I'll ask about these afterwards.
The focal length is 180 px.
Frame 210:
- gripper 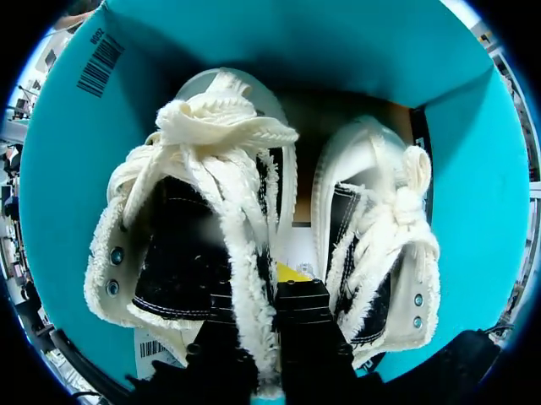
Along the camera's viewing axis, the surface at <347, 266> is 9.5 centimeters out.
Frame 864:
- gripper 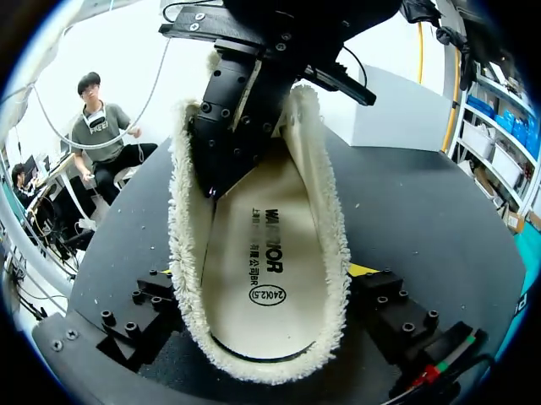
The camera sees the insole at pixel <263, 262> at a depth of 9.1 centimeters.
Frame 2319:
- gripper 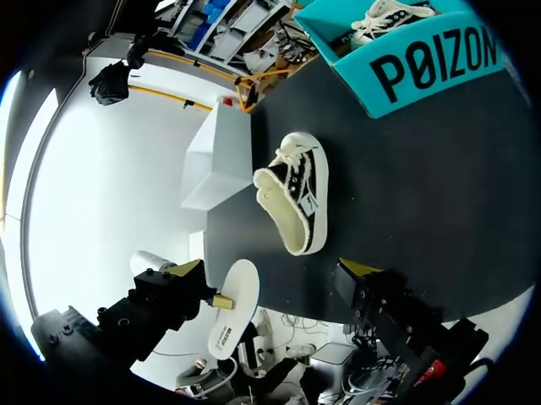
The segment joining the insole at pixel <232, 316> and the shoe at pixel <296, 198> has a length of 25.8 centimeters.
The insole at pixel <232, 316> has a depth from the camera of 28.9 centimeters.
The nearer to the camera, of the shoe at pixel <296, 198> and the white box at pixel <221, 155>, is the shoe.
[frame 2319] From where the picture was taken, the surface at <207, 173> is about 81.6 centimeters away.
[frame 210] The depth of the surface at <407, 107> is 14.8 centimeters.
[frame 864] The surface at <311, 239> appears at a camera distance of 9.7 centimeters.
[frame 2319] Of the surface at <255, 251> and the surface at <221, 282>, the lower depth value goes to the surface at <255, 251>.
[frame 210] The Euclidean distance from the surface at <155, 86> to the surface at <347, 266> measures 18.5 centimeters.
